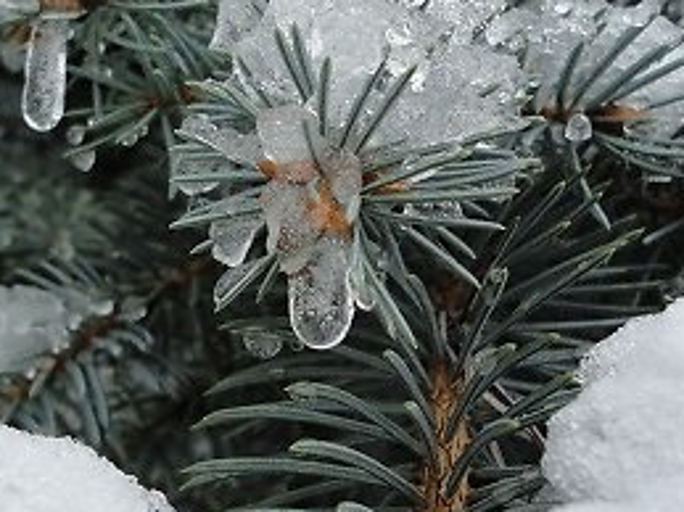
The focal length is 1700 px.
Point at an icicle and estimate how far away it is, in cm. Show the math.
Location: (46, 75)
Edges: (38, 130), (51, 19)
Apparent size = √((51 - 38)² + (130 - 19)²) = 112 px
Real size ≈ 2.6 cm
Depth = focal length · real size / apparent size = 1700 · 2.6 / 112 = 39.5 cm
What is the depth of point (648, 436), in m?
0.303
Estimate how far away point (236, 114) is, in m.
0.338
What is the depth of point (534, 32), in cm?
38.7
